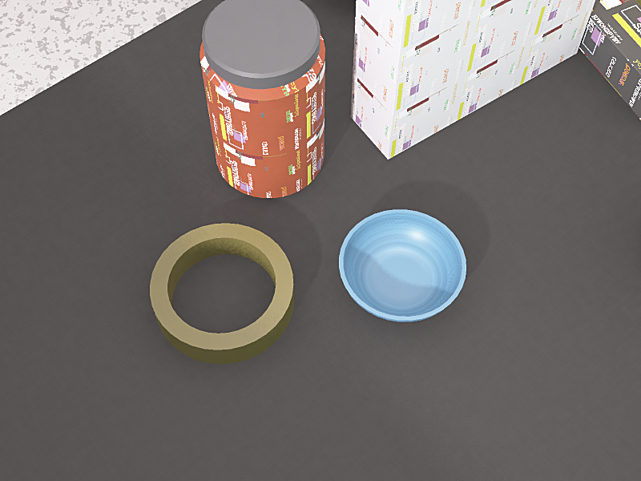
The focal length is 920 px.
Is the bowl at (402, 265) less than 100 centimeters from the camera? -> Yes
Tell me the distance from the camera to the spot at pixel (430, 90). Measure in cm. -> 68.9
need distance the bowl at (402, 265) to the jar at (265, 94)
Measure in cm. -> 16.6
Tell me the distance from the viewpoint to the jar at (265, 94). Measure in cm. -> 60.4
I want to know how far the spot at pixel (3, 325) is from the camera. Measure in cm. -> 65.6
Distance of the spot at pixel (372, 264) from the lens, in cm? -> 67.8
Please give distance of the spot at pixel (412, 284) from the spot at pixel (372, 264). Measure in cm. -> 3.3
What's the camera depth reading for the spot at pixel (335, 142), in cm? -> 74.0
